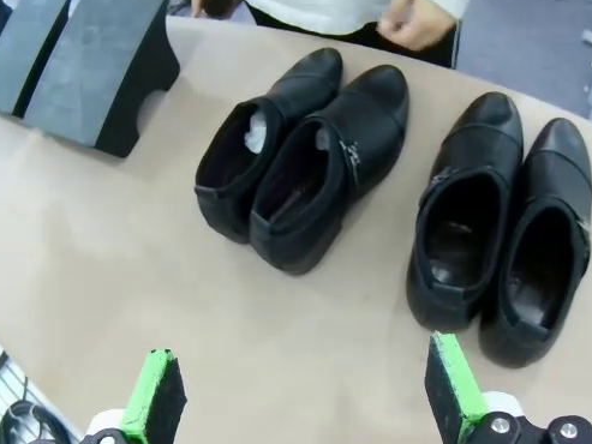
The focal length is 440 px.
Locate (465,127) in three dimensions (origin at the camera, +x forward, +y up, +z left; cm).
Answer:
(42.4, 10.0, -17.5)

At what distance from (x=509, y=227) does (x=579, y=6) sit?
1.92 m

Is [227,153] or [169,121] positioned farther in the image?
[169,121]

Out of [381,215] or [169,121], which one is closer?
[381,215]

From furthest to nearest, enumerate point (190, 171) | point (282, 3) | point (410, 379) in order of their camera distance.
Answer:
1. point (282, 3)
2. point (190, 171)
3. point (410, 379)

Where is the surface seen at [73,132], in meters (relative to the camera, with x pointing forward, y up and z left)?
(0.539, 0.128, 0.305)

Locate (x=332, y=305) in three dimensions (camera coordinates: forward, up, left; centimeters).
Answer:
(42.2, -8.2, -3.6)

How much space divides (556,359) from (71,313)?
554 mm

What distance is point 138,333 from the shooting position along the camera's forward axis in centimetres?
46.2

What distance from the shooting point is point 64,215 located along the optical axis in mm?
564

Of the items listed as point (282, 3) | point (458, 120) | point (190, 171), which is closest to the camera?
point (458, 120)

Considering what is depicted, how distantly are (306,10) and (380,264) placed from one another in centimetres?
37.3

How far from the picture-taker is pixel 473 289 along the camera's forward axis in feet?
1.00

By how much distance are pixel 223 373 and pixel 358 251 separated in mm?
186

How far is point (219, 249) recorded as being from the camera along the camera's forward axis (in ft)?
1.57

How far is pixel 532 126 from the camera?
439mm

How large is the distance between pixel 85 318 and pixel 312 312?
0.29 metres

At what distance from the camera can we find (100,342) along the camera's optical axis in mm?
469

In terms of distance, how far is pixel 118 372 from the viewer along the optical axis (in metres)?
0.45

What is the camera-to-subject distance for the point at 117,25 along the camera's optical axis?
55.2 cm

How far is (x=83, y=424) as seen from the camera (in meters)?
0.43

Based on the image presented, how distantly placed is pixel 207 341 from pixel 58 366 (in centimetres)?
21.6

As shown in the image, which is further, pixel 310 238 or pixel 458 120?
pixel 458 120
